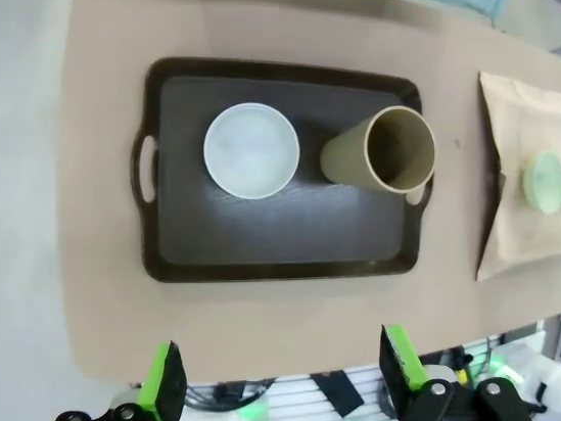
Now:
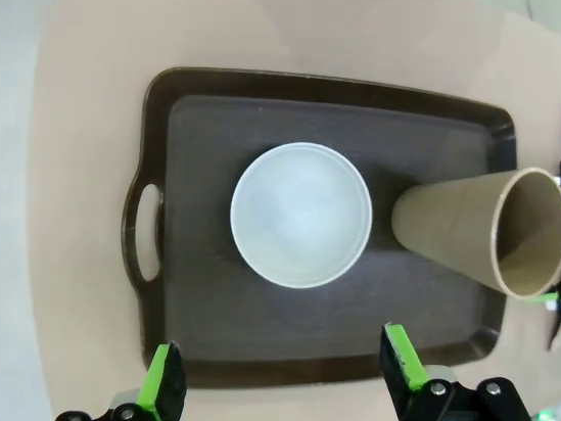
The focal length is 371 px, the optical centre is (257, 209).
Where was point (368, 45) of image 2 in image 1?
[299, 38]
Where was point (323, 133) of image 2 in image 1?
[266, 99]
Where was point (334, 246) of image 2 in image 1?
[275, 173]
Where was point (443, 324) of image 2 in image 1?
[371, 242]
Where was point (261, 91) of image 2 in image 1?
[223, 72]
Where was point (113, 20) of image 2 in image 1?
[123, 26]
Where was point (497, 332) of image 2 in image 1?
[416, 250]
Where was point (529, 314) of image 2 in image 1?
[454, 245]
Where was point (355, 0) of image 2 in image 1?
[290, 6]
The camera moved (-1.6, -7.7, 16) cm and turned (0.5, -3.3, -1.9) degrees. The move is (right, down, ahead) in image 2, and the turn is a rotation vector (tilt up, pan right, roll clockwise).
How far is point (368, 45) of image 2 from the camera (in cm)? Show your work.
In image 1: (299, 38)
Lens distortion: too large to triangulate
Depth by eye ≈ 36.2 cm
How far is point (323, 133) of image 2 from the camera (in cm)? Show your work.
In image 1: (266, 99)
Lens distortion: small
With the camera's turn undone = (266, 99) rotated by (-0.5, 3.3, 1.9) degrees = (291, 103)
Disparity in x = 291 - 323 = -32 px
Pixels from centre = 291 - 257 = 34 px
Depth = (focal length · move right - pixels from centre · move ahead) / disparity = (371 · (-1.6) - 34 · 16) / (-32) = (-593.6 - 544) / (-32) = -1137.6 / (-32) = 35.5 cm
